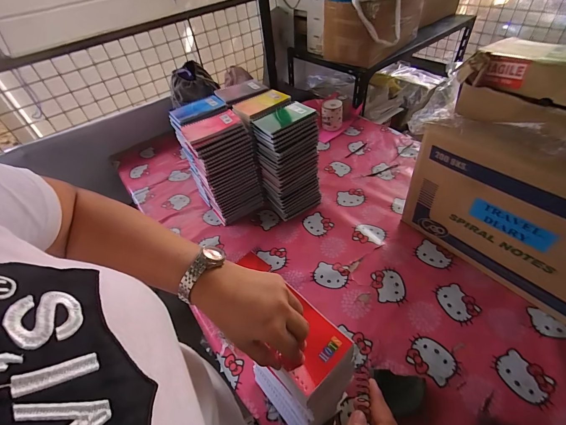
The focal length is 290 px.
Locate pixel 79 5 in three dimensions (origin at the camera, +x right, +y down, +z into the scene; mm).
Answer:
(-1304, -1326, 1831)

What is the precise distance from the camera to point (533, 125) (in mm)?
458

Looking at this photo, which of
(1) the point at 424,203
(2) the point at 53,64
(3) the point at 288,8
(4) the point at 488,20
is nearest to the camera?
(1) the point at 424,203

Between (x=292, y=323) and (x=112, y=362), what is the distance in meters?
0.160

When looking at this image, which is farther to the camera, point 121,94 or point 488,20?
point 488,20

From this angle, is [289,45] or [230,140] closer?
[230,140]

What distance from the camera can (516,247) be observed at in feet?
1.805

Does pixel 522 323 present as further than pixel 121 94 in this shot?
No

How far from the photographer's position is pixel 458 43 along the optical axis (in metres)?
1.555

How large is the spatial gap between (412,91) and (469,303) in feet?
3.851

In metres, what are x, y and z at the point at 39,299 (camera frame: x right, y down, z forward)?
(-0.148, 0.053, 0.174)

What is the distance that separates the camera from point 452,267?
66.7 cm

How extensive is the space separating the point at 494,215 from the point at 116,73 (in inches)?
48.65

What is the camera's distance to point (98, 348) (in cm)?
17.6

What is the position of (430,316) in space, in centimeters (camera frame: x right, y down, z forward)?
(30.7, 21.7, 59.5)

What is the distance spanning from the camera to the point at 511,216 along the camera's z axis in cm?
52.5

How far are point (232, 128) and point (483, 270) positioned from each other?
65.8cm

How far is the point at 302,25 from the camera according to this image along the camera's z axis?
4.153 feet

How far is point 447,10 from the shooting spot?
59.47 inches

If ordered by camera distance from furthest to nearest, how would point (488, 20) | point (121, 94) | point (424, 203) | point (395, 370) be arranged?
point (488, 20) > point (121, 94) > point (424, 203) > point (395, 370)

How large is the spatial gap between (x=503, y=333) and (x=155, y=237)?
25.63 inches

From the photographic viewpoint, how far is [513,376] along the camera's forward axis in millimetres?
509

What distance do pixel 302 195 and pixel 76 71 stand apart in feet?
2.886
